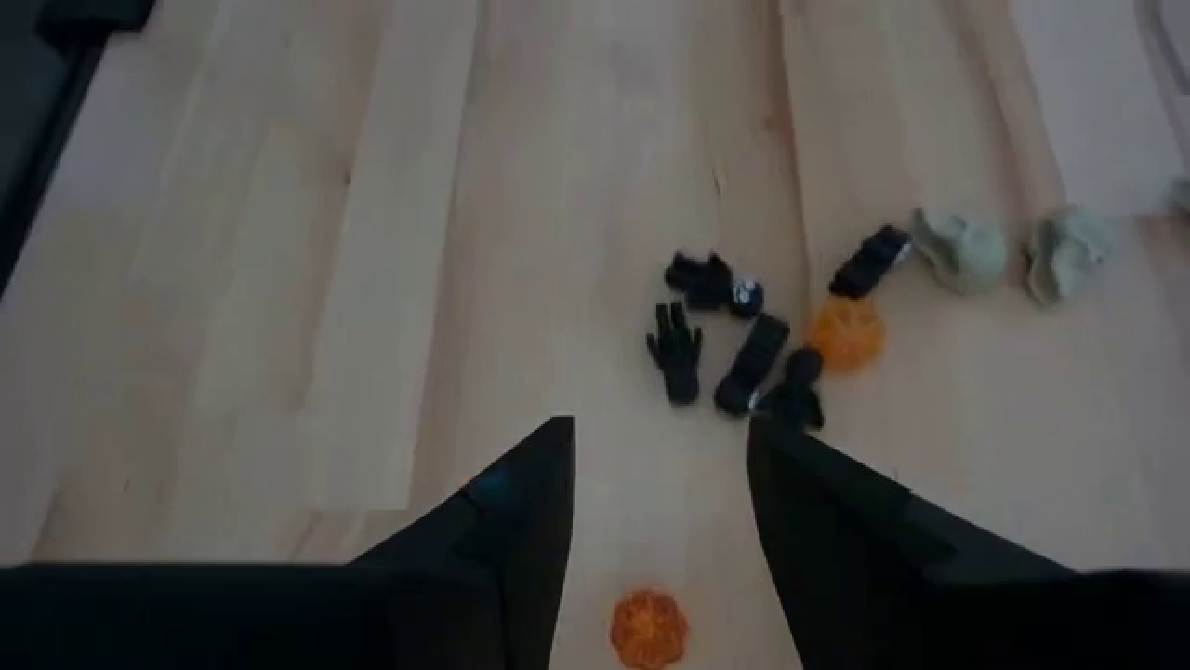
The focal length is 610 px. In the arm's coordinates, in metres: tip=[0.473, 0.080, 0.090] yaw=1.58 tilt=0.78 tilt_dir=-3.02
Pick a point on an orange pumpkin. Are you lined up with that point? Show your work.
Orange pumpkin: at (848, 324)
Spot straight below the gripper: (661, 513)
Offset right in the image ~ 0.064 m
Offset up in the image ~ 0.056 m
Image right, in the arm's axes = (cos(yaw), sin(yaw)) = (cos(1.58), sin(1.58)) = (-0.009, 1.000)
Image up, in the arm's axes = (-sin(yaw), cos(yaw)) = (-1.000, -0.009)
Move = offset right * image right + offset up * image up = 0.064 * (-0.009, 1.000) + 0.056 * (-1.000, -0.009) = (-0.057, 0.063) m
Target = tip + move = (0.473, 0.080) + (-0.057, 0.063) = (0.416, 0.143) m
Length of the move = sqrt((-0.057)**2 + 0.063**2) = 0.085 m
Lined up (within 0.02 m)? 0.085 >= 0.02, so no
